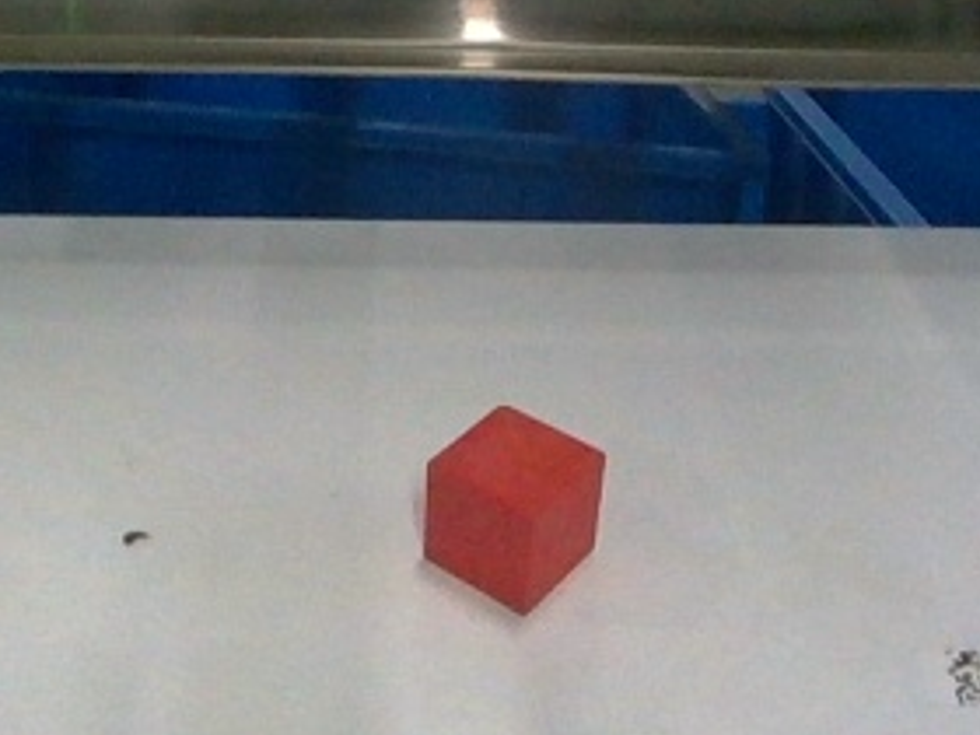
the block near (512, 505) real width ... 0.052m
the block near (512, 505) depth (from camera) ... 0.359m
